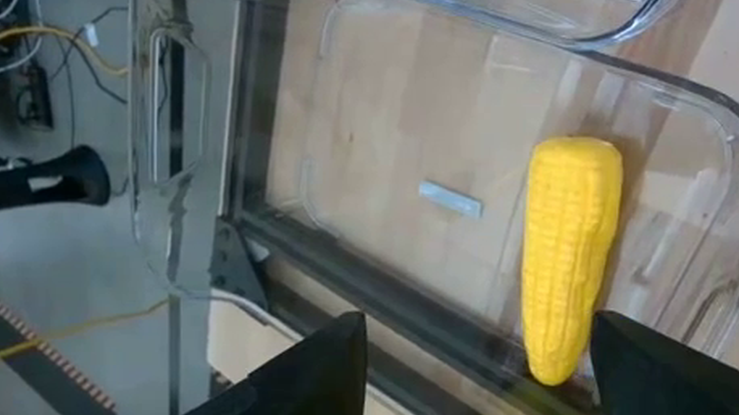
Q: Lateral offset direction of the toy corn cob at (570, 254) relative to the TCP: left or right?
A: Right
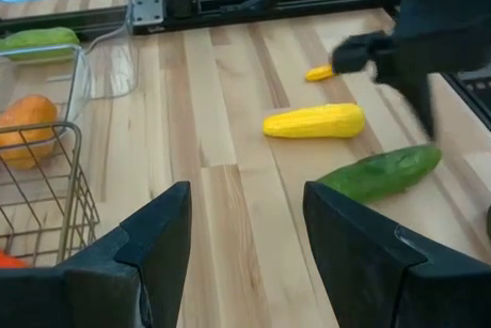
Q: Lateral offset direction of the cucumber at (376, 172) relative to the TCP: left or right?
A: Right
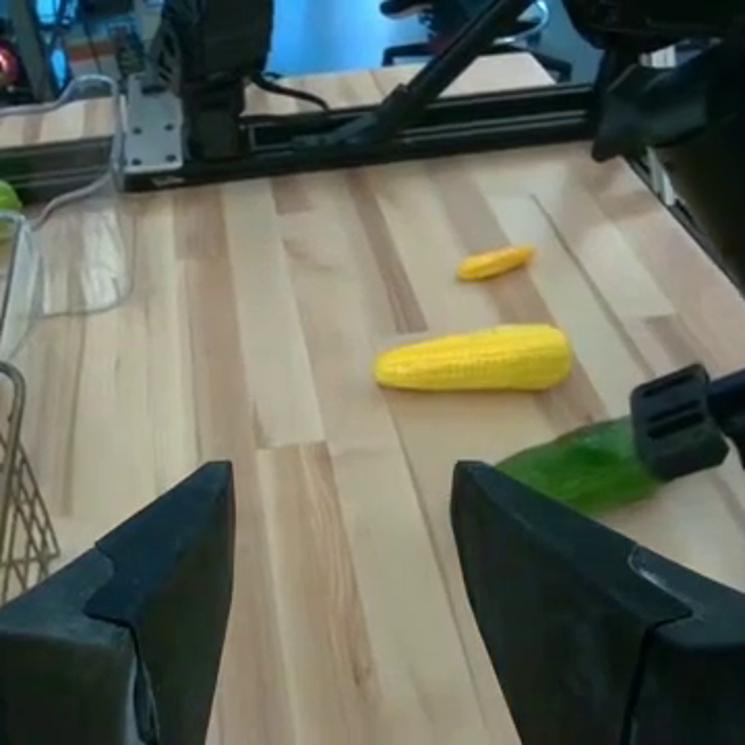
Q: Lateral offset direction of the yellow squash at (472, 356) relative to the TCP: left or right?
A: Right
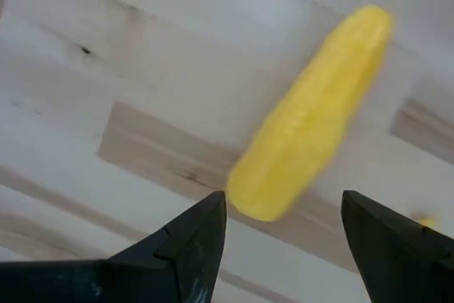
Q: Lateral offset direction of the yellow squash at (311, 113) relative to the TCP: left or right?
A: Right
